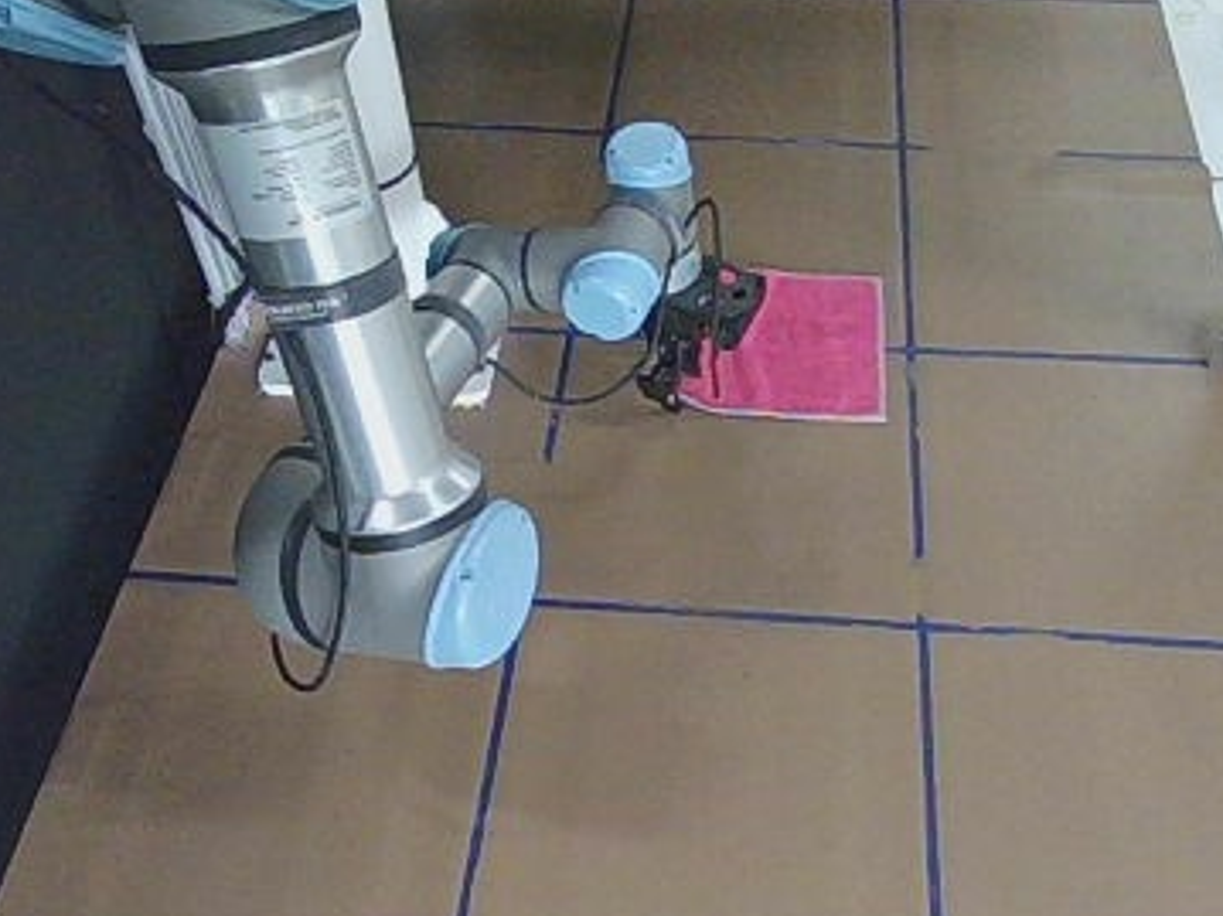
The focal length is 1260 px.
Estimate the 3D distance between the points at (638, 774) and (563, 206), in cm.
84.5
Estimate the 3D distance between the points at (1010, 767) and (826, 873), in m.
0.204
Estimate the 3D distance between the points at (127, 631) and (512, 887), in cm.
47.8
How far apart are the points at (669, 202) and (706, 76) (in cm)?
79.8
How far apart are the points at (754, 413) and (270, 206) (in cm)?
77.9
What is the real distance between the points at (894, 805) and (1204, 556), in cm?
45.2
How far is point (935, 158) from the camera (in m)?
1.691
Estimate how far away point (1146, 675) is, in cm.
120.7
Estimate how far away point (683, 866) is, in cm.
109.2
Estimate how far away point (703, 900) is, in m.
1.072
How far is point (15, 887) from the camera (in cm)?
108.3
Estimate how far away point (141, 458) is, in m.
1.490
